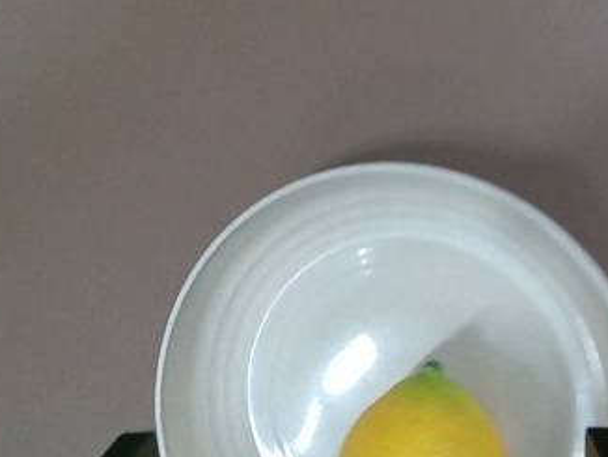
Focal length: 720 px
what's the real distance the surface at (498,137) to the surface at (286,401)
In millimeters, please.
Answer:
About 134 mm apart.
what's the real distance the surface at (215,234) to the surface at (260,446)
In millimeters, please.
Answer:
About 88 mm apart.
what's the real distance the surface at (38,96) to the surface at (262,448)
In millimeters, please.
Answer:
About 184 mm apart.
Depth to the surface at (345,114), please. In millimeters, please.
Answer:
Roughly 285 mm from the viewpoint.
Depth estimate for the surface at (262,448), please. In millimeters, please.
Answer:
Maybe 302 mm.
